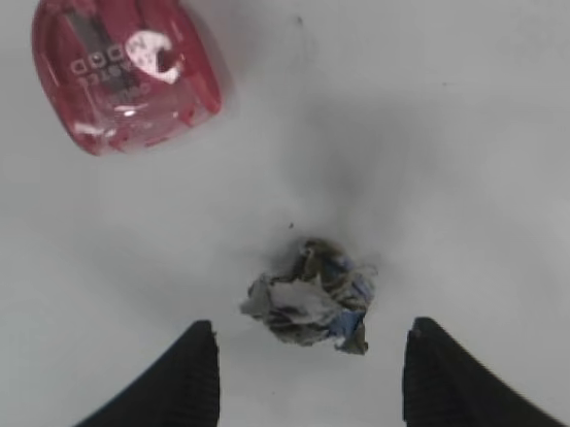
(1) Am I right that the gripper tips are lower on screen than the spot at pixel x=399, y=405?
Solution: No.
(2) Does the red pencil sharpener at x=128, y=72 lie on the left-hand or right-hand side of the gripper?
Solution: The red pencil sharpener at x=128, y=72? left.
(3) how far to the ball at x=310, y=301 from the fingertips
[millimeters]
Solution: Approximately 8 millimeters.
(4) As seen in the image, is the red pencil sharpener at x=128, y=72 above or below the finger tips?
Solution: The red pencil sharpener at x=128, y=72 appears above the finger tips in the image.
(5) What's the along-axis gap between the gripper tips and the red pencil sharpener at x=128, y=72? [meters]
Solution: 0.022 meters.
